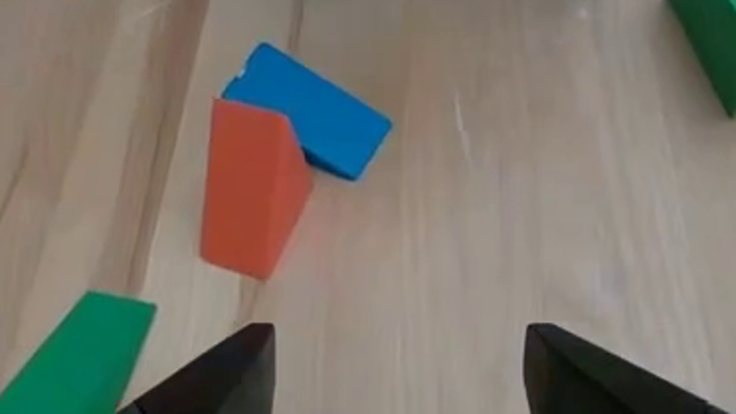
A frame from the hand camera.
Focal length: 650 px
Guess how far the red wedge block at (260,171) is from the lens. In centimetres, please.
The depth is 21.4 centimetres.
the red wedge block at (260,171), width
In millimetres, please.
roughly 36 millimetres
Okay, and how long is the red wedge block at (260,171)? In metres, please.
Around 0.057 metres long.
